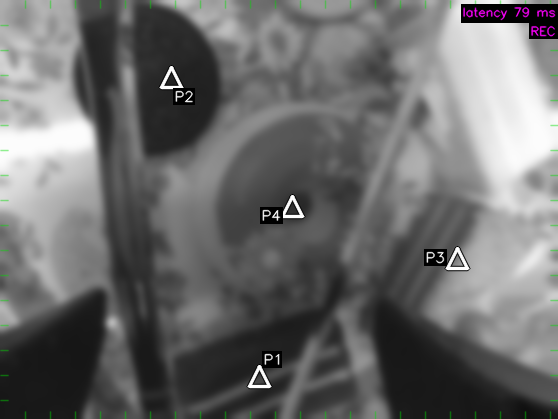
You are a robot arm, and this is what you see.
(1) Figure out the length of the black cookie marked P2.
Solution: 42 millimeters
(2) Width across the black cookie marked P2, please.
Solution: 26 millimeters
